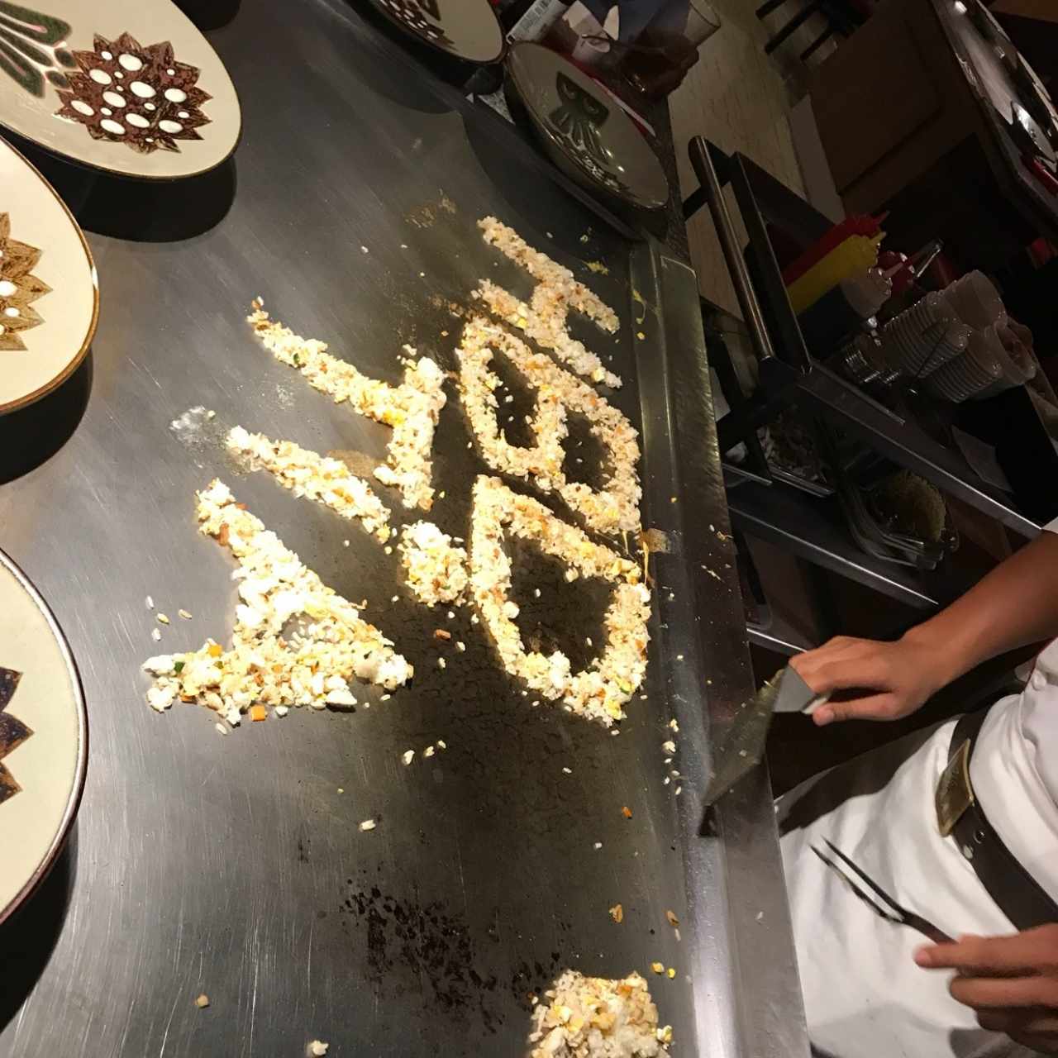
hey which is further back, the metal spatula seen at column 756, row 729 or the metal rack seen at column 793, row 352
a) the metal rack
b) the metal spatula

a)

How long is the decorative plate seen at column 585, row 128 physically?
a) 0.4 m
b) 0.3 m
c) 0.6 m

b)

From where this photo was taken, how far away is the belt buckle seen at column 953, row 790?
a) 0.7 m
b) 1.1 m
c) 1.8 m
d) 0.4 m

b)

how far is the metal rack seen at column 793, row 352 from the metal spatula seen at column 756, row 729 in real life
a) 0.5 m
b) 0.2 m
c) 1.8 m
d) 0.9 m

a)

